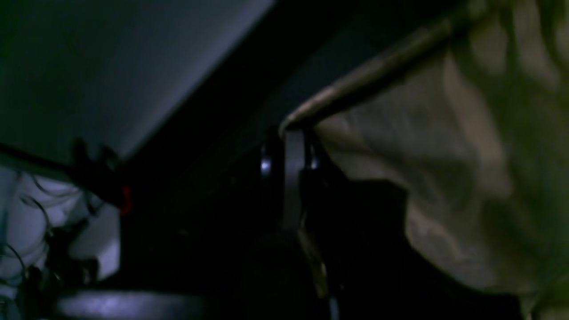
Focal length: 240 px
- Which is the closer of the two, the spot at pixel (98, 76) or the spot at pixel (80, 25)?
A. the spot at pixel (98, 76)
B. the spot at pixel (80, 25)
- B. the spot at pixel (80, 25)
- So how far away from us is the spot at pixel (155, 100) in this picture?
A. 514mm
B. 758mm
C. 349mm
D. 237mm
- A. 514mm
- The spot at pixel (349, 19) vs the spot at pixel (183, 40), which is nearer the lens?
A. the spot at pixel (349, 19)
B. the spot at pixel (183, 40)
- A. the spot at pixel (349, 19)
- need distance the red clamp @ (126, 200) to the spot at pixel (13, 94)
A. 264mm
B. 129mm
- A. 264mm
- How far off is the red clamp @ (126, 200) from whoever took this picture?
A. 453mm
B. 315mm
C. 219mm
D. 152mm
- A. 453mm
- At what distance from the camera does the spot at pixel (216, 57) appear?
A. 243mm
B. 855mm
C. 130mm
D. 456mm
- D. 456mm
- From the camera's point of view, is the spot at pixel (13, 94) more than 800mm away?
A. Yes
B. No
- B. No
